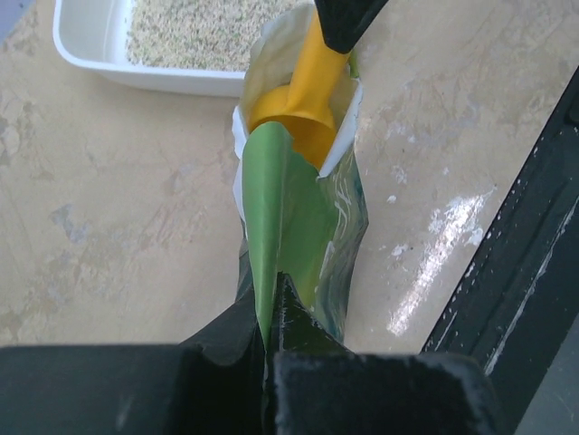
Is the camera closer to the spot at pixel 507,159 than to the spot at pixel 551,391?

nope

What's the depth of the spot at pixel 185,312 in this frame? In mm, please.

The camera is 407 millimeters from the spot at pixel 185,312.

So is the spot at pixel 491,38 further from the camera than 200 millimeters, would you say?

yep

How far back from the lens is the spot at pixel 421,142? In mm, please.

Estimated at 415 millimeters.

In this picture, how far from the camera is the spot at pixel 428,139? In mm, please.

Maybe 415 millimeters.

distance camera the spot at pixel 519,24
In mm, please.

That's 429 millimeters.

